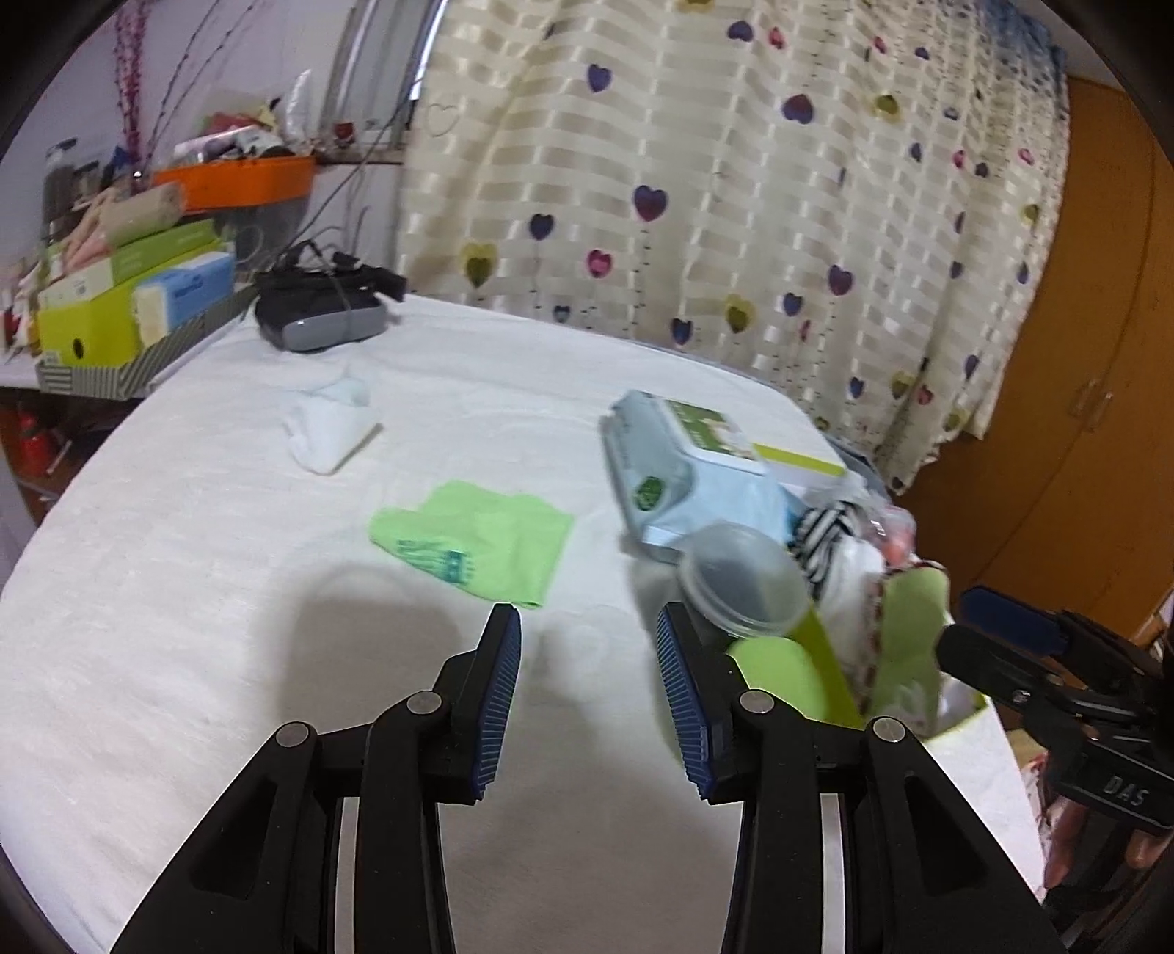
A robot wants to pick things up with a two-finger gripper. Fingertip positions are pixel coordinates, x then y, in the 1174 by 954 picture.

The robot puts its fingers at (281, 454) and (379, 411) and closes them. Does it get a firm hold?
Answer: Yes

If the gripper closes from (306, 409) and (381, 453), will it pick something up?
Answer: Yes

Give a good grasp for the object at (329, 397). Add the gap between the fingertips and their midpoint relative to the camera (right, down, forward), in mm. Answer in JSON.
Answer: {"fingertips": [[272, 440], [393, 425]], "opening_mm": 89, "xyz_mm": [-174, -45, 274]}

